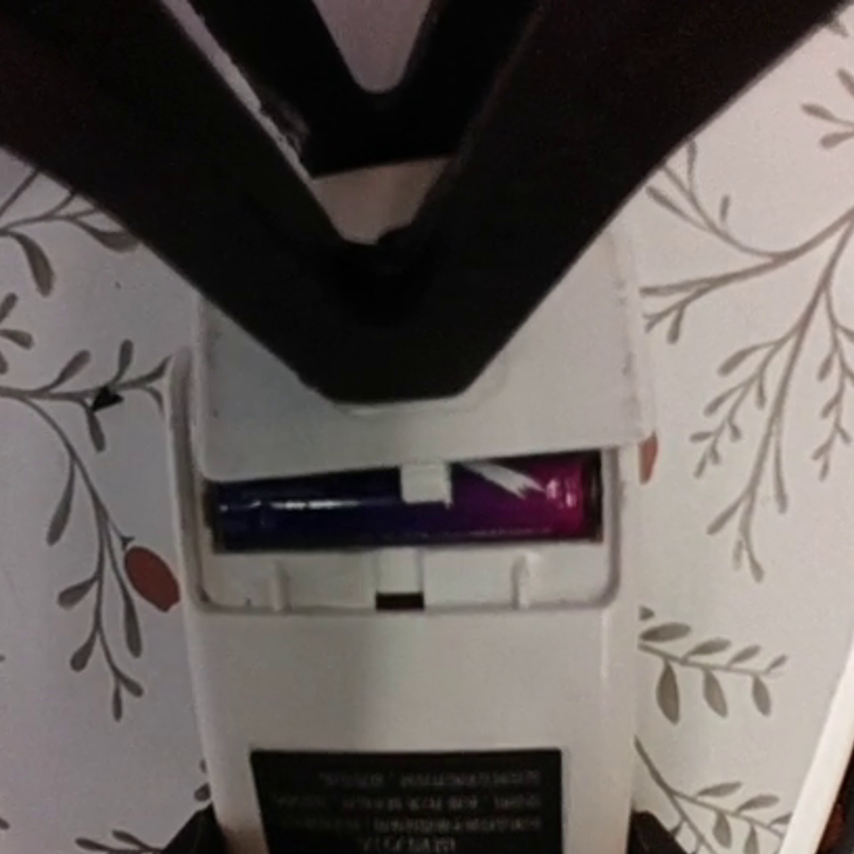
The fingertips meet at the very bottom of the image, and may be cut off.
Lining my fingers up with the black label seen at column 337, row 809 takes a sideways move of 10 mm to the left.
